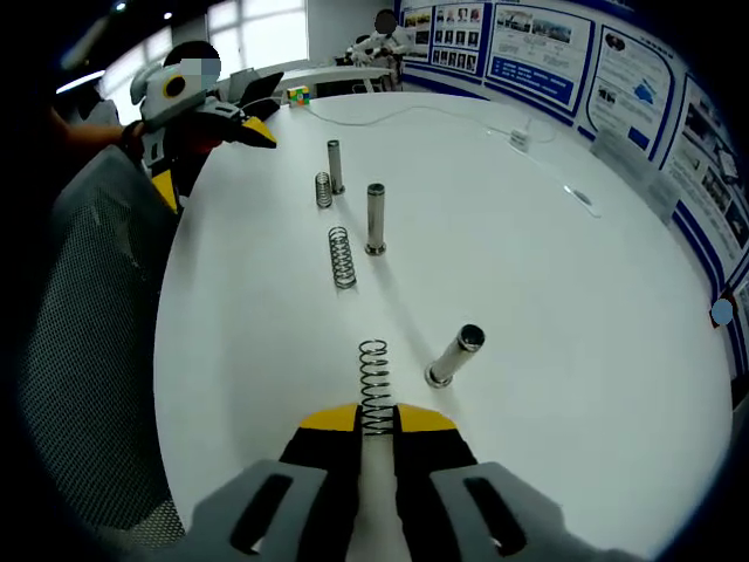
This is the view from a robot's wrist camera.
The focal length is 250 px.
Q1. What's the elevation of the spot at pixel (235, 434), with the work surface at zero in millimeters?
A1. It's 0 mm up.

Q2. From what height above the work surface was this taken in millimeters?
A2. The camera is at 143 mm.

